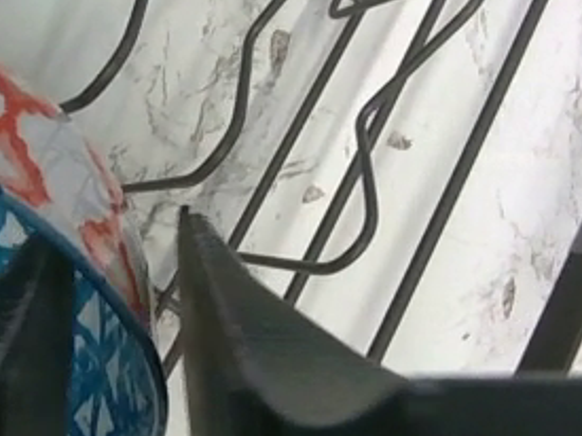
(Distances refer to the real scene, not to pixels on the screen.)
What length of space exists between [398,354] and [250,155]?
8.7cm

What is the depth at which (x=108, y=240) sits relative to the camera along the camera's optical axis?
115 millimetres

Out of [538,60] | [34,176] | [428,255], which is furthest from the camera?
[538,60]

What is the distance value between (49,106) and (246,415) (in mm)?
70

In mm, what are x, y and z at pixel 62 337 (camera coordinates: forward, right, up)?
(125, -35, -18)

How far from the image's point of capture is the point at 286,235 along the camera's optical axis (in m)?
0.27

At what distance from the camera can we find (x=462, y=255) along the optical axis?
0.31m

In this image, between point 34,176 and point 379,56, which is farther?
point 379,56

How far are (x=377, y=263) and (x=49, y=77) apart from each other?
0.13m

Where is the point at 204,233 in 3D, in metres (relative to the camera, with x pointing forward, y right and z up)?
(0.130, -0.014, -0.002)

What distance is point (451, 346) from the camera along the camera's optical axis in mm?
310

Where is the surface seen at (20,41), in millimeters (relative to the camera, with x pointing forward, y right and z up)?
(221, -76, 49)

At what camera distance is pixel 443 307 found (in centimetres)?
30.7

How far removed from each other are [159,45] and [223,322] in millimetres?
165

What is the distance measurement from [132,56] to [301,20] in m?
0.06

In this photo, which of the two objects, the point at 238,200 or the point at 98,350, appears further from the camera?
the point at 238,200

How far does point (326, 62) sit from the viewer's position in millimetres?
277

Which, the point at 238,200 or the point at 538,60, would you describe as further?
the point at 538,60

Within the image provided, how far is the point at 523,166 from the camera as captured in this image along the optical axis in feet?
1.07

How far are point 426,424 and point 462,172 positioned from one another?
0.28 metres

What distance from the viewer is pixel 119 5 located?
9.33 inches

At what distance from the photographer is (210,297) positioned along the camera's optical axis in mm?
104

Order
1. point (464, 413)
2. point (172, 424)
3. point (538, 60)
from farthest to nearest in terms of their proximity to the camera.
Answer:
point (538, 60) > point (172, 424) > point (464, 413)
